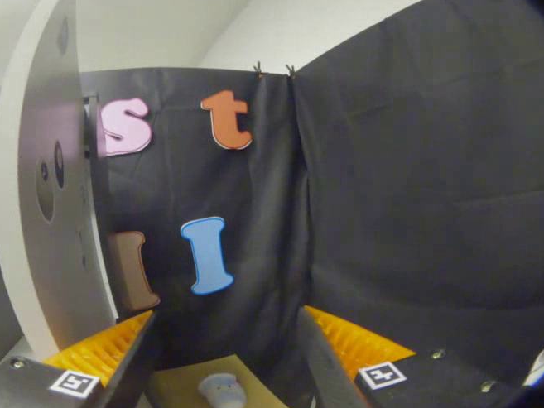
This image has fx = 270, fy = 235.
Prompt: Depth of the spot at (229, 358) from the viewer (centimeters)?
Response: 91.4

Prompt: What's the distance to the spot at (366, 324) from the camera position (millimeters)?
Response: 880

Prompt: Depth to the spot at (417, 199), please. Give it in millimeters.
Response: 762

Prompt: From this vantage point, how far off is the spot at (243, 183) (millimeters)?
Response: 995

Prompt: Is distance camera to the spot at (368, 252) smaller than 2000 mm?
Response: yes

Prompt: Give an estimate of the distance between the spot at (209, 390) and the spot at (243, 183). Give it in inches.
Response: 32.4

